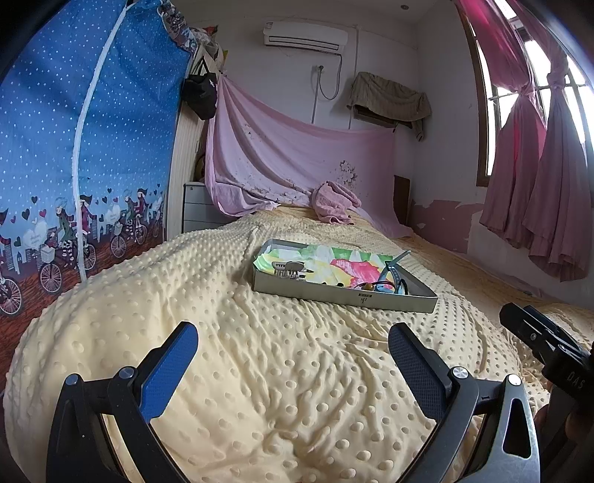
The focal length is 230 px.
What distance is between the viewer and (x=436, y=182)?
1564mm

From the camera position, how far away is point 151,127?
79.3cm

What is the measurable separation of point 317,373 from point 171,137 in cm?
132.8

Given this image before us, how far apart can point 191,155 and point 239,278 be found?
4.889 feet

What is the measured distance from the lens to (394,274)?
39.0 centimetres

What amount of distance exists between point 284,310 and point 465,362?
0.287 meters

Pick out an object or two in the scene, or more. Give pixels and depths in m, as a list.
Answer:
- shallow grey tray (345, 294): 0.358 m
- bed (260, 372): 0.209 m

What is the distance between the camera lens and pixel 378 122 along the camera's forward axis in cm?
178.5

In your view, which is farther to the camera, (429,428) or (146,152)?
(146,152)

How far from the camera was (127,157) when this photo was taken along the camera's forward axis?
0.696 metres

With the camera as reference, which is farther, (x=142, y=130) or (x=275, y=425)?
(x=142, y=130)

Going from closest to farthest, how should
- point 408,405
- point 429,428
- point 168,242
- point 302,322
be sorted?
point 429,428
point 408,405
point 302,322
point 168,242

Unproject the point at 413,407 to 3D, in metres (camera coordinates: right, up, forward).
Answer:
(0.124, -0.153, 0.174)

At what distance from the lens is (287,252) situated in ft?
1.894

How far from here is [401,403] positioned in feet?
0.592

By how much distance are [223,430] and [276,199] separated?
149.5cm

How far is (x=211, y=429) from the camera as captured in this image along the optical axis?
0.429ft

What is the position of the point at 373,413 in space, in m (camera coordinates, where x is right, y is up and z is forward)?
(0.076, -0.146, 0.170)
